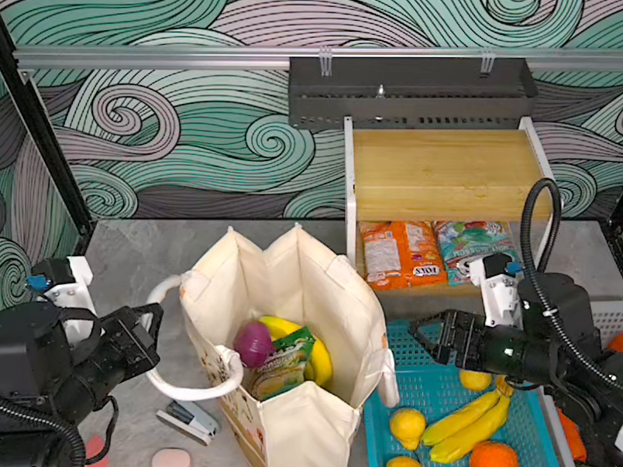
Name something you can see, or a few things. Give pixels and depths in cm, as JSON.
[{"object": "yellow lemon", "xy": [408, 426], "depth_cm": 88.4}, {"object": "pink round sponge", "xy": [167, 462], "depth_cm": 87.8}, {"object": "orange Fox's candy bag", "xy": [398, 255], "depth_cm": 93.0}, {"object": "orange tangerine", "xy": [492, 461], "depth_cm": 83.3}]
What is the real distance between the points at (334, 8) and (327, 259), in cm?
41.7
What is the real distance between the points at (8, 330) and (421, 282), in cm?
61.5
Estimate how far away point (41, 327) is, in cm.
45.9
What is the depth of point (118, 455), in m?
0.90
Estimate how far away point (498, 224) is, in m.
0.97
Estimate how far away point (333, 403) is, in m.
0.65
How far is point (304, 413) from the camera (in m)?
0.69
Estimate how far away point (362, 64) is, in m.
0.95
